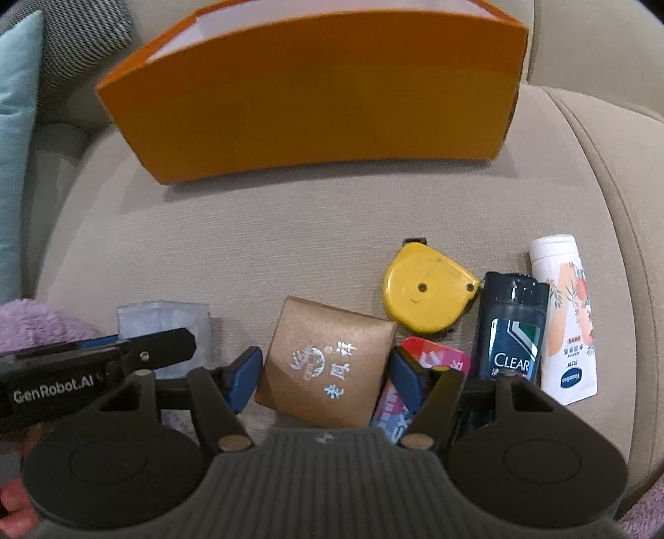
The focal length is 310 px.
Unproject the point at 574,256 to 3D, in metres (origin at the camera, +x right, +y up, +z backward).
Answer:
(0.168, 0.017, -0.167)

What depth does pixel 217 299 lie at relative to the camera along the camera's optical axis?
0.221 meters

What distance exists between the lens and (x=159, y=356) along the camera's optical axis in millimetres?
134

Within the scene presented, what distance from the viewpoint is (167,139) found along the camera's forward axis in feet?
0.650

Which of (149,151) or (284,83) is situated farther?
(149,151)

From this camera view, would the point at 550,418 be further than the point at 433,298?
No

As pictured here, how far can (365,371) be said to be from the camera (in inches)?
4.96

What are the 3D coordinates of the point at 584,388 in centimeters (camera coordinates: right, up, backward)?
(17.0, -7.1, -14.9)

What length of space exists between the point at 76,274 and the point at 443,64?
37.9 cm

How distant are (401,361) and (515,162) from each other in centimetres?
21.7

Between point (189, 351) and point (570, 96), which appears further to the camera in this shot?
point (570, 96)

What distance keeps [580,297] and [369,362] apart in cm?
15.4

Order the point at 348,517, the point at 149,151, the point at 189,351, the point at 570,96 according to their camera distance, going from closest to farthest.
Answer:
1. the point at 348,517
2. the point at 189,351
3. the point at 149,151
4. the point at 570,96

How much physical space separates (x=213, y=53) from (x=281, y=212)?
0.424 ft

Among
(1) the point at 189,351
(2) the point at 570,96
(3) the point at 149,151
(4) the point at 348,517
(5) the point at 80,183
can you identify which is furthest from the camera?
(5) the point at 80,183

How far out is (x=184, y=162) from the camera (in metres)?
0.221

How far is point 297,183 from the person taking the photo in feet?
0.793

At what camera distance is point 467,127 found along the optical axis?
0.612 feet

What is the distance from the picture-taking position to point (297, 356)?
0.132 meters

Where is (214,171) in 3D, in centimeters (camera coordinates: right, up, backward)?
(-9.2, 8.9, -23.2)

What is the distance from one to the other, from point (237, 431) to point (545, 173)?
293 millimetres

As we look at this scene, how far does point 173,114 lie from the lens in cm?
17.8

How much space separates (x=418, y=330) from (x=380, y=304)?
0.115 feet
